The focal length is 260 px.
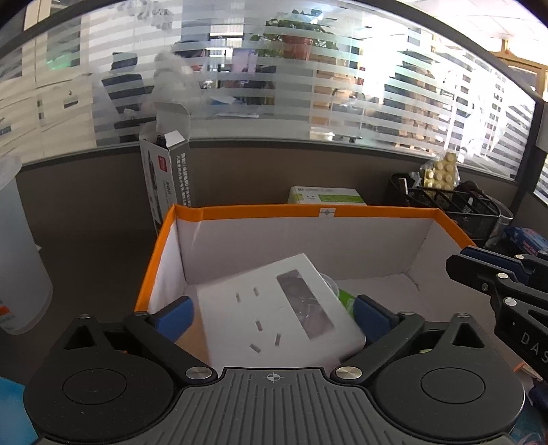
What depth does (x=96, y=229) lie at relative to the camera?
32.4 centimetres

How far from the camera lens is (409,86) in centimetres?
26.2

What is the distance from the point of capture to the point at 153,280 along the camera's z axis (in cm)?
15.3

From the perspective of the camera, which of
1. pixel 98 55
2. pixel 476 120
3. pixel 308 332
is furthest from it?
pixel 476 120

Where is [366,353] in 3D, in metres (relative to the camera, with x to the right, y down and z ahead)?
(0.028, 0.036, 0.069)

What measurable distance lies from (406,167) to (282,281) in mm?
285

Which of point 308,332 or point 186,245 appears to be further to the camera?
point 186,245

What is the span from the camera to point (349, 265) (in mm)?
273

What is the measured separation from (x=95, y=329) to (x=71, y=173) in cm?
32.0

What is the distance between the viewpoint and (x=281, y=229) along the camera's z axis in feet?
0.769

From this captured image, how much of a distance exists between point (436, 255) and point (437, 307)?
2.40 inches

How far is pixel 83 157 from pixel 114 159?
5.2 centimetres

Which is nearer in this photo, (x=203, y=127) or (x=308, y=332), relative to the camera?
(x=308, y=332)

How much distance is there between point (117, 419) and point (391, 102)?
37.4 cm

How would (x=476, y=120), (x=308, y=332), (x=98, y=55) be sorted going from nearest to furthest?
(x=308, y=332)
(x=98, y=55)
(x=476, y=120)

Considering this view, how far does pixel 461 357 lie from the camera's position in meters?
0.054

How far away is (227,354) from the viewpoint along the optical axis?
0.121m

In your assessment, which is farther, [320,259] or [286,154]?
[286,154]

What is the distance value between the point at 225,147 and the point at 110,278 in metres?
0.215

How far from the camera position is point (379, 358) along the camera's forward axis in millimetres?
65

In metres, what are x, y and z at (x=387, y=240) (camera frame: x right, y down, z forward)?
(0.121, 0.005, 0.258)

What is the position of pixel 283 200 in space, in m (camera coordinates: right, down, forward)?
(0.011, -0.048, 0.342)

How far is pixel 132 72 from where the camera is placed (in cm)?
21.9
